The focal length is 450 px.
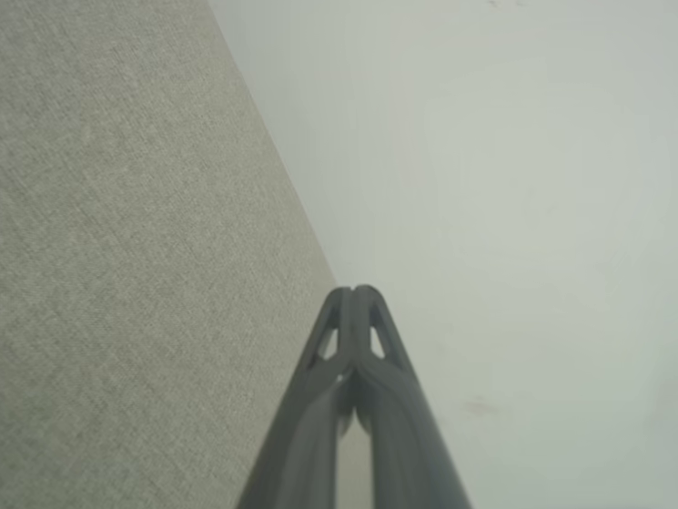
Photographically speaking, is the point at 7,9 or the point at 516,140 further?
the point at 516,140

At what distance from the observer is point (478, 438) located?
0.948 metres

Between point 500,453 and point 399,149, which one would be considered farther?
point 500,453

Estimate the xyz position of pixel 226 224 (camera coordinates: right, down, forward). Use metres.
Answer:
(-0.071, -0.019, 0.291)

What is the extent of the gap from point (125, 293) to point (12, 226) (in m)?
0.052

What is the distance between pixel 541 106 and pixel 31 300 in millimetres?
589

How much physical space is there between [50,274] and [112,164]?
64mm

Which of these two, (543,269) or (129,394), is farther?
(543,269)

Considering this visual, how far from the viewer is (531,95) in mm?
561

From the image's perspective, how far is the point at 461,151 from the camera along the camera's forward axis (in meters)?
0.616

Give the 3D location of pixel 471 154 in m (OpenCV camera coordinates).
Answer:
(0.187, -0.141, 0.615)

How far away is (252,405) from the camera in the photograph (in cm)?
26.8

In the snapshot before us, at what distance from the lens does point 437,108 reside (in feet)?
1.934

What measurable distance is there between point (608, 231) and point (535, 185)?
14.3cm

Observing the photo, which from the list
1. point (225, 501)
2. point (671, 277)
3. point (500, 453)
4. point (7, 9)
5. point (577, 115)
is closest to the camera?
point (7, 9)

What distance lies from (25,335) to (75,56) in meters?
0.128

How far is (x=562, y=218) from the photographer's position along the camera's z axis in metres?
0.645

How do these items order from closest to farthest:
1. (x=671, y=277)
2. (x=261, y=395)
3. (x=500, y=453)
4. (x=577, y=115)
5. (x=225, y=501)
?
(x=225, y=501) → (x=261, y=395) → (x=577, y=115) → (x=671, y=277) → (x=500, y=453)

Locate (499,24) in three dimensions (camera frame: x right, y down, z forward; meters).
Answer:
(0.193, -0.277, 0.524)

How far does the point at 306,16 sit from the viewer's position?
1.819ft

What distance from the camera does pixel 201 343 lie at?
0.241 metres

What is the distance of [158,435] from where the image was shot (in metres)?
0.203

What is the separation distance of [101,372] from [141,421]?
0.029m
